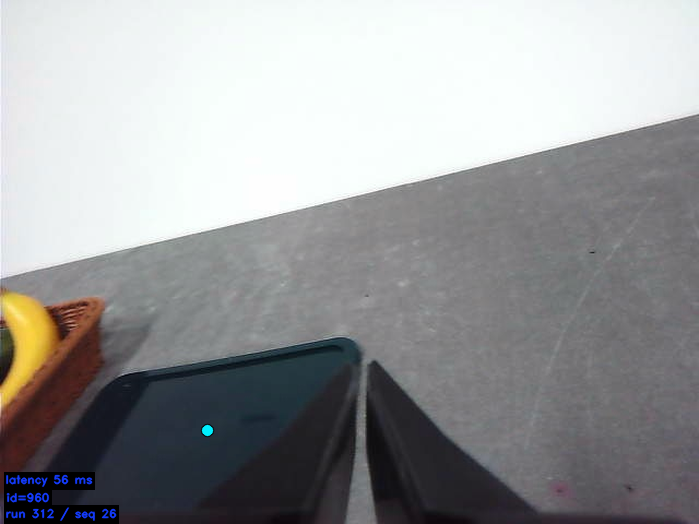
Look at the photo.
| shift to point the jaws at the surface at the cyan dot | 12.4 centimetres to the left, then 20.5 centimetres down. |
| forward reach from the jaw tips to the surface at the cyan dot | 22.4 centimetres. |
